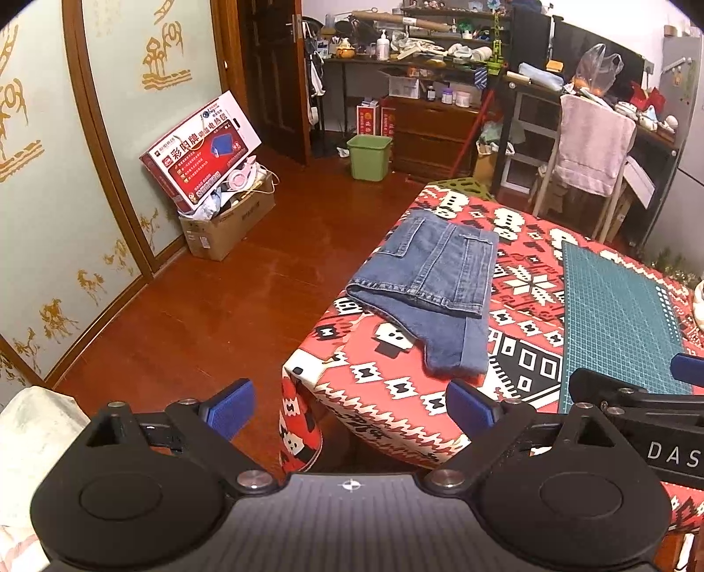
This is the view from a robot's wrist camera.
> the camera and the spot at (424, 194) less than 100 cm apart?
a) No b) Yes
b
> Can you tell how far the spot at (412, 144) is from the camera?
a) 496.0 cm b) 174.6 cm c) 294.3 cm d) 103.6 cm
b
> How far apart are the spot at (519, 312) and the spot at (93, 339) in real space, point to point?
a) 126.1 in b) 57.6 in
b
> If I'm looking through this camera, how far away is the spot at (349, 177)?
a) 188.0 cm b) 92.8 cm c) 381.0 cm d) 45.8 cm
a
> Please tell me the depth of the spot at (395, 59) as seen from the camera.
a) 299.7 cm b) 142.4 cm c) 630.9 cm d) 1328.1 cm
b
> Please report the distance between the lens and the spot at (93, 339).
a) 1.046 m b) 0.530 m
a
